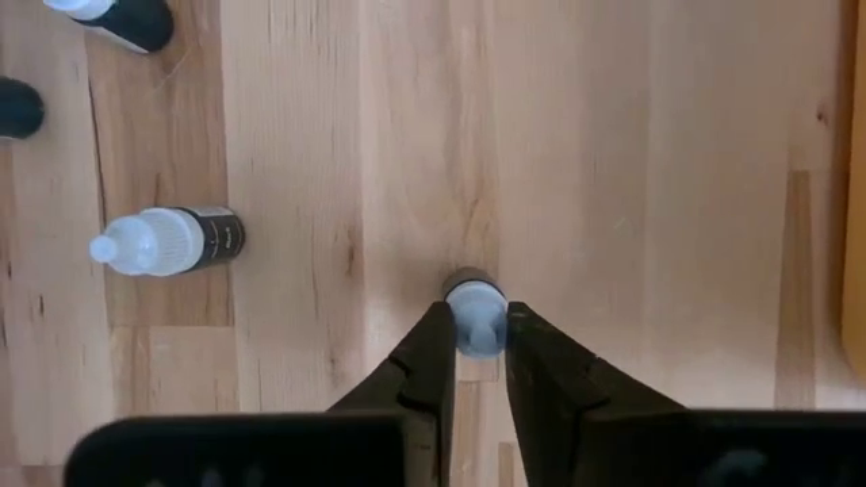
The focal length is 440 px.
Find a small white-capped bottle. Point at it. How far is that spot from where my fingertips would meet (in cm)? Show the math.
Where the fingertips would meet: pixel (482, 319), depth ≈ 10.9 cm
Small white-capped bottle: pixel (167, 241), depth ≈ 10.6 cm
Forward = object depth - fingertip depth = 10.6 - 10.9 = -0.3 cm
Right of the fingertips ≈ -7.7 cm
Down from the fingertips ≈ -1.9 cm
Distance = √(forward² + right² + down²) = √((-0.3)² + (-7.7)² + (-1.9)²) = 7.9 cm
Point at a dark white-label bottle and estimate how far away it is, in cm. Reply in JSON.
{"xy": [133, 20], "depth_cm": 12.3}
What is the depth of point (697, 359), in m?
0.141
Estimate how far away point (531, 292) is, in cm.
14.1
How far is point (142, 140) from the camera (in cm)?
14.1
